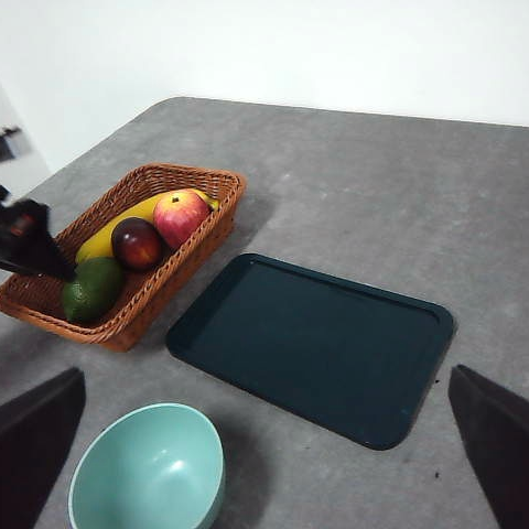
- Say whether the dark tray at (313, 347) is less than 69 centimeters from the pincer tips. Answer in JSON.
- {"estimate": true}
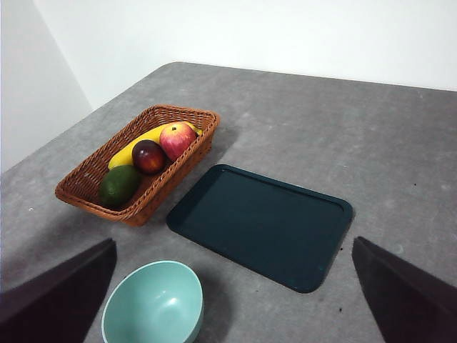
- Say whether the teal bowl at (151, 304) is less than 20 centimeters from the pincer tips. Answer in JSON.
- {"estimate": false}
